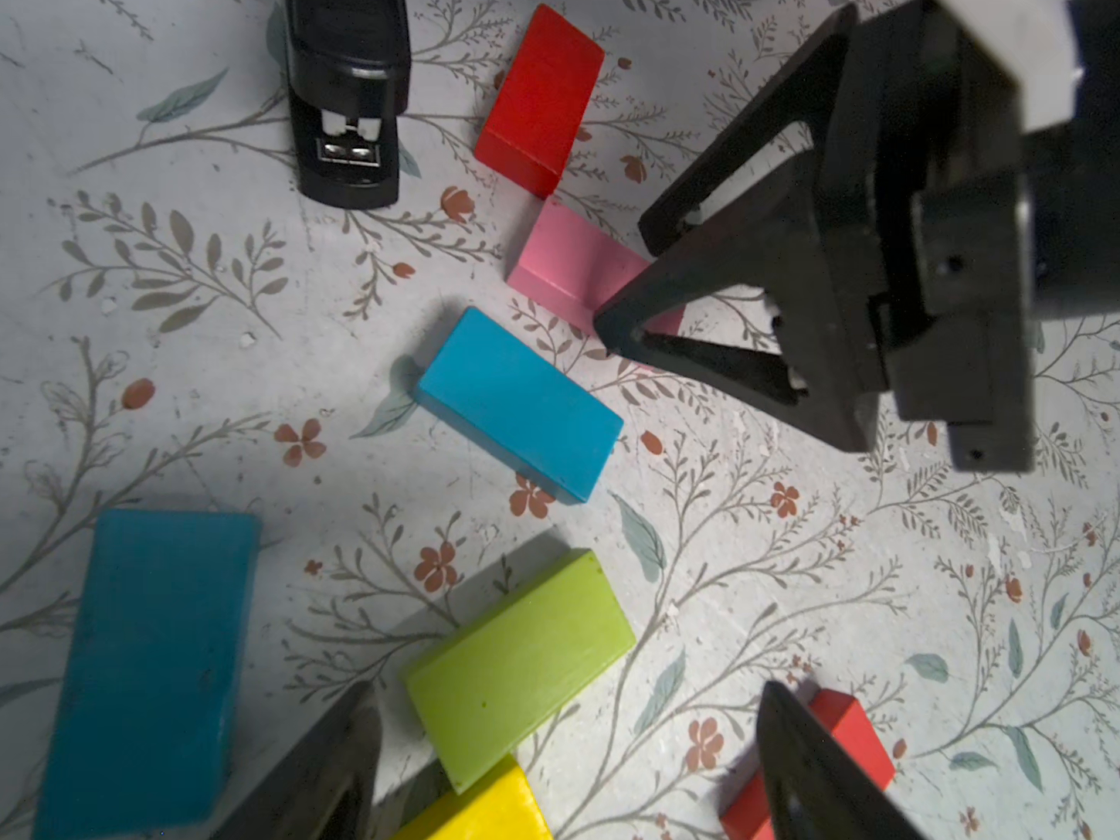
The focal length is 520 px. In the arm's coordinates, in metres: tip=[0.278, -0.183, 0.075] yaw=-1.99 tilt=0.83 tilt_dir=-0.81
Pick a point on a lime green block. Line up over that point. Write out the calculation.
Lime green block: at (520, 658)
Going straight down, the gripper lands at: (496, 667)
Gap right in the image: about 0.007 m
Gap up in the image: about 0.002 m
Image right, in the arm's axes = (cos(yaw), sin(yaw)) = (cos(-1.99), sin(-1.99)) = (-0.407, -0.913)
Image up, in the arm's axes = (-sin(yaw), cos(yaw)) = (0.913, -0.407)
Move = gap right * image right + gap up * image up = 0.007 * (-0.407, -0.913) + 0.002 * (0.913, -0.407) = (-0.001, -0.007) m
New position = tip + move = (0.278, -0.183) + (-0.001, -0.007) = (0.277, -0.190) m
Distance to move = sqrt((-0.001)^2 + (-0.007)^2) = 0.007 m
Lined up already (within 0.02 m)? 0.007 < 0.02, so yes
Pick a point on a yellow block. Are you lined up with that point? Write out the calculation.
Yellow block: at (467, 831)
Going straight down, the gripper lands at: (496, 667)
Gap right in the image: about -0.006 m
Gap up in the image: about -0.034 m
Image right, in the arm's axes = (cos(yaw), sin(yaw)) = (cos(-1.99), sin(-1.99)) = (-0.407, -0.913)
Image up, in the arm's axes = (-sin(yaw), cos(yaw)) = (0.913, -0.407)
Move = gap right * image right + gap up * image up = -0.006 * (-0.407, -0.913) + (-0.034) * (0.913, -0.407) = (-0.029, 0.019) m
New position = tip + move = (0.278, -0.183) + (-0.029, 0.019) = (0.249, -0.164) m
Distance to move = sqrt((-0.029)^2 + 0.019^2) = 0.035 m
Lined up (within 0.02 m)? 0.035 >= 0.02, so no
